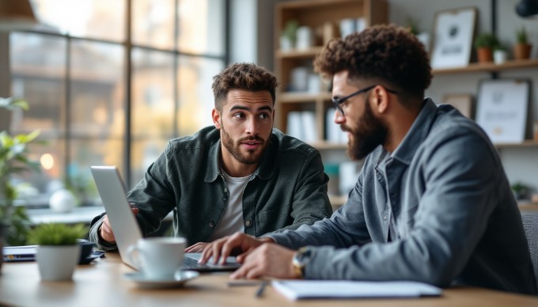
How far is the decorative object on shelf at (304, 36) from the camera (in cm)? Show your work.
Edges: (304, 25), (304, 50)
Physical size ≈ 18.8 cm
Size in pixels = 50 − 25 = 25 px
Focal length ≈ 730 px
Depth = focal length × physical size / size in pixels = 730 × 18.8 / 25 = 549.0 cm
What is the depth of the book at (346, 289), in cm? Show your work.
Edges: (276, 289), (441, 289)
Physical size ≈ 31.6 cm
Size in pixels = 441 − 276 = 165 px
Depth = focal length × physical size / size in pixels = 730 × 31.6 / 165 = 139.8 cm
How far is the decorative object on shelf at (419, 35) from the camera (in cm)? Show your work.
Edges: (407, 18), (429, 44)
Physical size ≈ 24.1 cm
Size in pixels = √((429 − 407)² + (44 − 18)²) = 34 px
Depth = focal length × physical size / size in pixels = 730 × 24.1 / 34 = 517.4 cm
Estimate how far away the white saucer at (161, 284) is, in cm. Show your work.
Edges: (124, 277), (199, 275)
Physical size ≈ 15.5 cm
Size in pixels = √((199 − 124)² + (277 − 275)²) = 75 px
Depth = focal length × physical size / size in pixels = 730 × 15.5 / 75 = 150.9 cm
